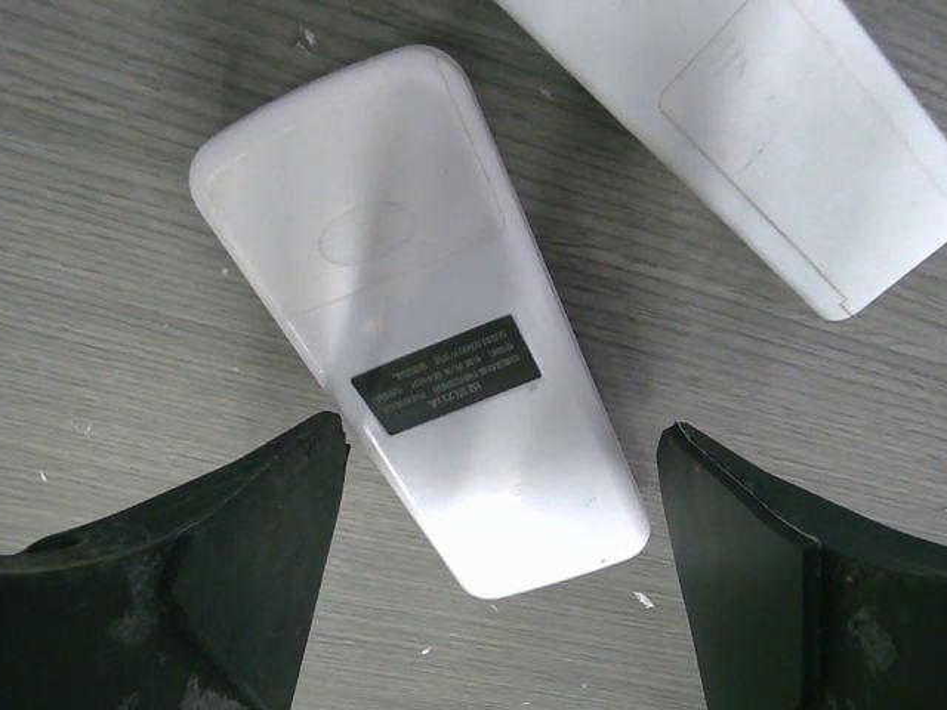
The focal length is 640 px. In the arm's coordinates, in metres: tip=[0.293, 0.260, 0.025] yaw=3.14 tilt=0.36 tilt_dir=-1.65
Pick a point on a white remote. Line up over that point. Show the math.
White remote: pixel (755, 88)
Spot straight below the gripper: (499, 429)
Error right in the image ≈ 0.041 m
Error up in the image ≈ 0.076 m
Image right, in the arm's axes = (cos(yaw), sin(yaw)) = (cos(3.14), sin(3.14)) = (-1.000, 0.002)
Image up, in the arm's axes = (-sin(yaw), cos(yaw)) = (-0.002, -1.000)
Move = error right * image right + error up * image up = 0.041 * (-1.000, 0.002) + 0.076 * (-0.002, -1.000) = (-0.041, -0.076) m
New position = tip + move = (0.293, 0.260) + (-0.041, -0.076) = (0.252, 0.184) m
Length of the move = sqrt((-0.041)^2 + (-0.076)^2) = 0.086 m
Already lined up (within 0.02 m)? 0.086 >= 0.02, so no
